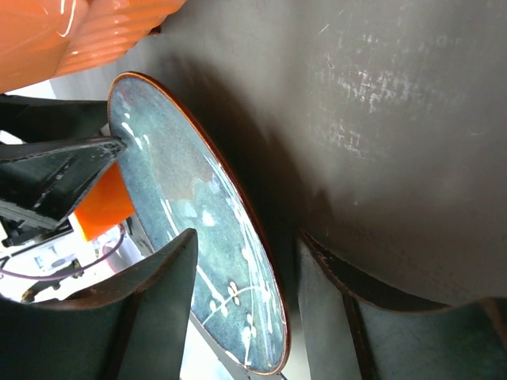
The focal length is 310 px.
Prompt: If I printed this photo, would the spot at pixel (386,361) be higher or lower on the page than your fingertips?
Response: lower

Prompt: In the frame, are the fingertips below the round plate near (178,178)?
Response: yes

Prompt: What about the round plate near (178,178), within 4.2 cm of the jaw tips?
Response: no

